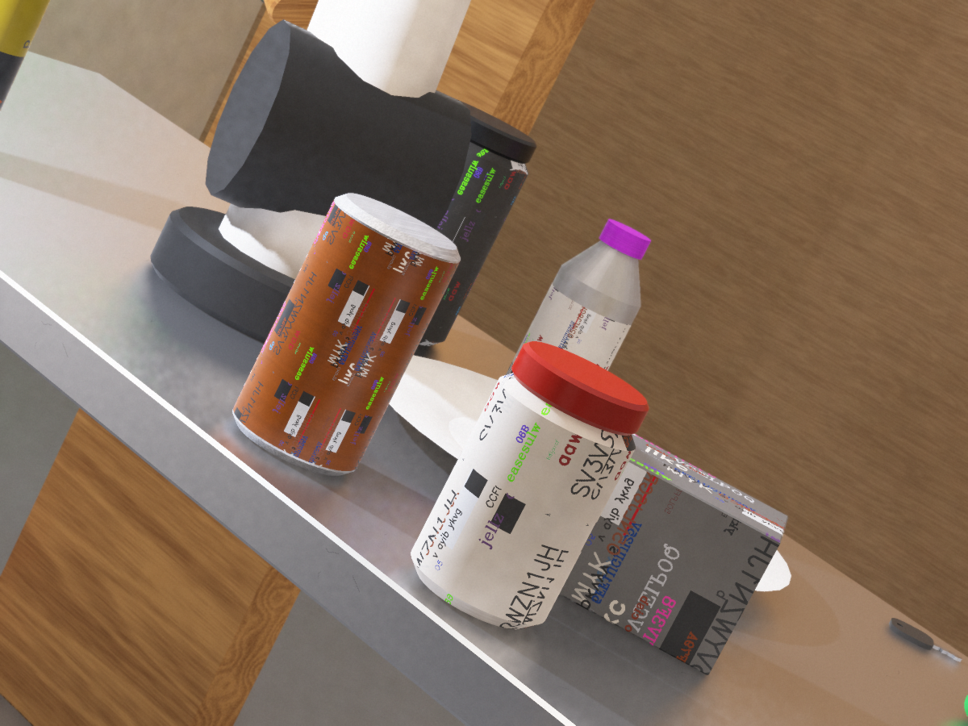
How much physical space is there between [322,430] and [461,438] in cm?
20.4

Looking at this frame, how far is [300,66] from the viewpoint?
48.23 inches

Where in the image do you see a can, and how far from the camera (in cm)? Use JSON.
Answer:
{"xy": [345, 335], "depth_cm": 102.8}

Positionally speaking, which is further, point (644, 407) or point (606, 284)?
point (606, 284)

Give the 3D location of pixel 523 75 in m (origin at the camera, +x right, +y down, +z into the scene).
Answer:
(0.046, -0.331, 2.560)

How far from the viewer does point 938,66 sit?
14.745 ft

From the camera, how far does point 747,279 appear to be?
467.2 centimetres

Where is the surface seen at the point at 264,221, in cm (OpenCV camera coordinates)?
(-12.4, -8.0, 125.7)

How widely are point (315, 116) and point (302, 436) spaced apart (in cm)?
25.1

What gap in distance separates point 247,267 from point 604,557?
302 mm

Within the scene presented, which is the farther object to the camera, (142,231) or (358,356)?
(142,231)

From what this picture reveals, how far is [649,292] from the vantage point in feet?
15.691

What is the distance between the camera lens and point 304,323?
103.4cm

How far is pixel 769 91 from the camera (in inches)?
184.04

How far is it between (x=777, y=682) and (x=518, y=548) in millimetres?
208

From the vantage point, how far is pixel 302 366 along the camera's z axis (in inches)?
40.70

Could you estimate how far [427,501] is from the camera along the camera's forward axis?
3.595 ft

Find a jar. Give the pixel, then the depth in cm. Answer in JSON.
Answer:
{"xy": [529, 487], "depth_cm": 94.1}

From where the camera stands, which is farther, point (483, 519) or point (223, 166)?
point (223, 166)
